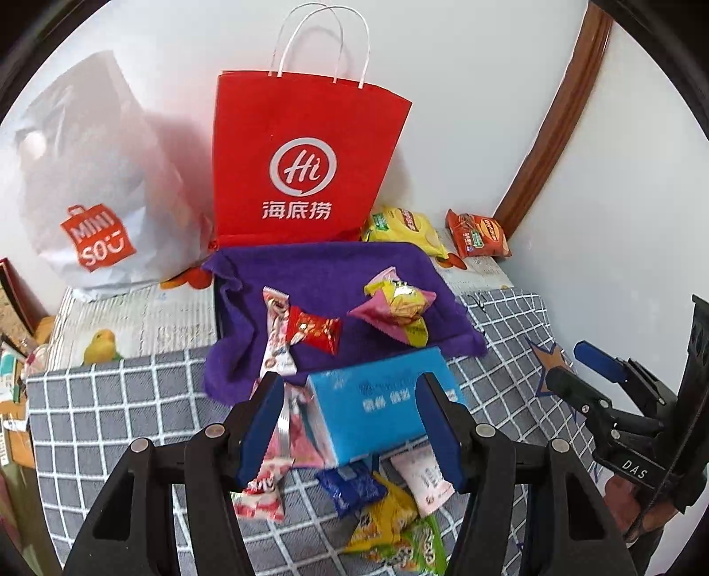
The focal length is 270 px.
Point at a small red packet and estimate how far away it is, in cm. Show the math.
Location: (321, 332)
Opposite edges: (288, 324), (339, 336)
Apparent size = √((339 − 288)² + (336 − 324)²) = 52 px
Actual size ≈ 6.3 cm
Depth = focal length × actual size ÷ apparent size = 270 × 6.3 ÷ 52 = 32.7 cm
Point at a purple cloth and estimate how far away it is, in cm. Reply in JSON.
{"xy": [323, 278], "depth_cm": 40.1}
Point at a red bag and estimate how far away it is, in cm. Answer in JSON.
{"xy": [304, 146], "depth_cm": 28.1}
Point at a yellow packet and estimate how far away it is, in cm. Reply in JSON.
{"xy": [382, 520], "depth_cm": 17.5}
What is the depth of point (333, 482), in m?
0.215
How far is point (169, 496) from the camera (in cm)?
5.5
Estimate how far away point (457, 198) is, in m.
0.574
